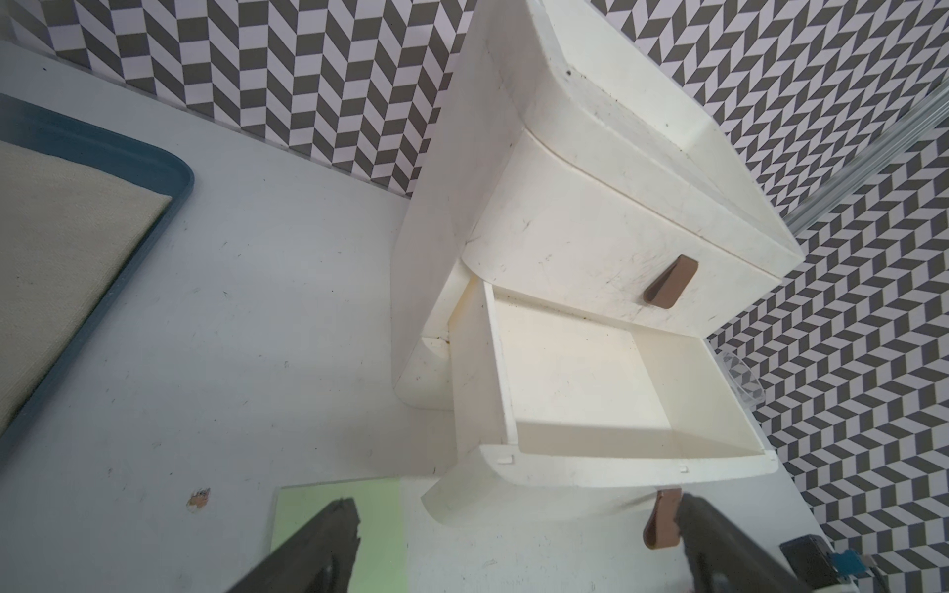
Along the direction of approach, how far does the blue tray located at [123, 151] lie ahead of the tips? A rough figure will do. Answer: 10 in
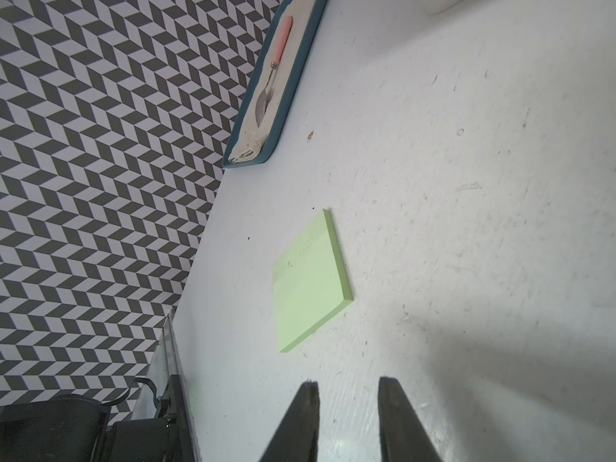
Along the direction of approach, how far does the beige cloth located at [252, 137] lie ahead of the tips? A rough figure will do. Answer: 12 in
